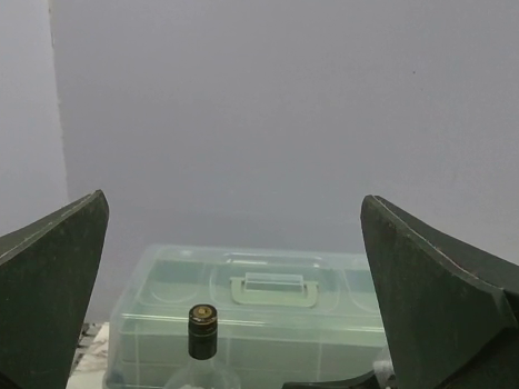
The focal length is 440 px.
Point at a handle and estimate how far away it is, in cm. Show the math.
Location: (261, 288)
Edges: (231, 287), (317, 291)
Span in pixels = √((317 − 231)² + (291 − 287)²) = 86 px
Physical span ≈ 11.6 cm
Depth = focal length × physical span ÷ span in pixels = 440 × 11.6 ÷ 86 = 59.3 cm
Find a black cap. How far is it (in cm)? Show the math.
Location: (201, 316)
Edges: (202, 305), (202, 359)
Span in pixels = 359 − 305 = 54 px
Physical span ≈ 5.2 cm
Depth = focal length × physical span ÷ span in pixels = 440 × 5.2 ÷ 54 = 42.4 cm
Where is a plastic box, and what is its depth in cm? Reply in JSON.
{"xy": [298, 311], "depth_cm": 54.1}
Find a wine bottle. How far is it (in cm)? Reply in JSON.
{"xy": [207, 386], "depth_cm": 43.2}
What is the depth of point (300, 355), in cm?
51.7
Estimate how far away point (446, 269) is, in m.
0.087
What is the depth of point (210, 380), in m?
0.435
